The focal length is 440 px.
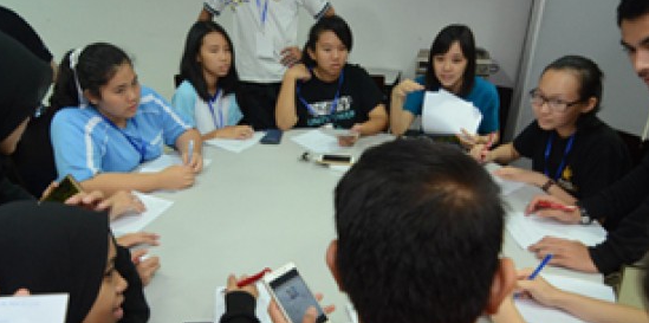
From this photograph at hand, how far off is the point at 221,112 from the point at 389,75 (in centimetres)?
184

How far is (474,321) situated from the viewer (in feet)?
2.04

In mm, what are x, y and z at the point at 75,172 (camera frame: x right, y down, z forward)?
(-955, 41, 1646)

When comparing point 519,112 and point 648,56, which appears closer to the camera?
point 648,56

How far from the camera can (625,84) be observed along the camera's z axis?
2869 millimetres

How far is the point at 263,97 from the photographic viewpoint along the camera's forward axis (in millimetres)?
2845

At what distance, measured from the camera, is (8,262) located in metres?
0.77

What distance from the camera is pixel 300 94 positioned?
2464mm

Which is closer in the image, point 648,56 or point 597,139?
point 648,56

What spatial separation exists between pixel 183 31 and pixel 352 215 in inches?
148

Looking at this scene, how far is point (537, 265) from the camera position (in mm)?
1266

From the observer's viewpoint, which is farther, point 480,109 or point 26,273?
point 480,109

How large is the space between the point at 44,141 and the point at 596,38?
322cm

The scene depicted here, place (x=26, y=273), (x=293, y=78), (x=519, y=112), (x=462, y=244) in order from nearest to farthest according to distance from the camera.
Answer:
(x=462, y=244), (x=26, y=273), (x=293, y=78), (x=519, y=112)

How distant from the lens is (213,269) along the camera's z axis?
120cm

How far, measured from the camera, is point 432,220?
576mm

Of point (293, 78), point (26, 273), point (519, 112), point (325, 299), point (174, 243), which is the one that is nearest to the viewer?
point (26, 273)

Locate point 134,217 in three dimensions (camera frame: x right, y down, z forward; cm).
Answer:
(-64, 19, 145)

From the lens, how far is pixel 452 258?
58cm

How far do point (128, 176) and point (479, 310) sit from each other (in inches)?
55.7

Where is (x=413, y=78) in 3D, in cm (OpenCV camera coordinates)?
(78, -73, 387)

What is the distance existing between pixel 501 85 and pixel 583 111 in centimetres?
207

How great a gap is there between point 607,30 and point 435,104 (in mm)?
1589
